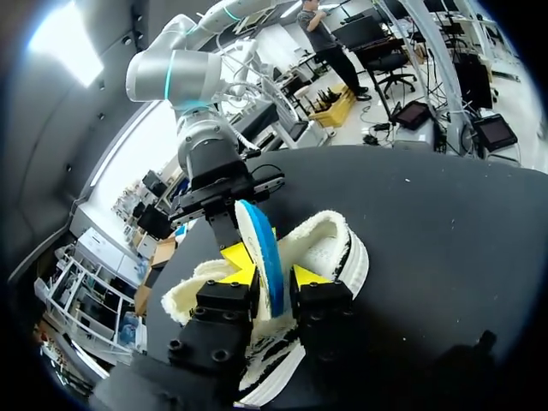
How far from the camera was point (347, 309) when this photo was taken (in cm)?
6.9

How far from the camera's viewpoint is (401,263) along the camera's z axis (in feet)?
0.405

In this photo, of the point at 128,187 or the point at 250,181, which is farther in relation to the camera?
the point at 128,187

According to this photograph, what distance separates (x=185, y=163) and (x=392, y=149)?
0.295 m

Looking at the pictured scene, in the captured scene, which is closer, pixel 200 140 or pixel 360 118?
pixel 200 140

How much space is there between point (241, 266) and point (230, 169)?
105 millimetres

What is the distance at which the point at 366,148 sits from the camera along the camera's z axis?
0.246 metres

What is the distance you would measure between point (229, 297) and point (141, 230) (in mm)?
4285

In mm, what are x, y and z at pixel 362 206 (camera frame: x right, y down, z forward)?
(99, 7, 191)

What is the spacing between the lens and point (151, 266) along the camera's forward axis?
3.371 ft

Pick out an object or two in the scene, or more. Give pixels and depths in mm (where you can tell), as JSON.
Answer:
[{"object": "shoe", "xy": [330, 244], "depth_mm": 176}, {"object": "insole", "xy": [261, 248]}]

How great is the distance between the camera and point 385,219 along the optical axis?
0.161 metres

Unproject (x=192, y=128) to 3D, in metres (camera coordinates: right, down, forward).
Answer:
(-0.120, -0.103, 0.225)

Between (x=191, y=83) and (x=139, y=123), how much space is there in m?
4.757

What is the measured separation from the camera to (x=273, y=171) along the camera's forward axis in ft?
1.318

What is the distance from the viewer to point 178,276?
0.394 meters

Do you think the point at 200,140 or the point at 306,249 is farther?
the point at 200,140

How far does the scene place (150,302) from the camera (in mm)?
433
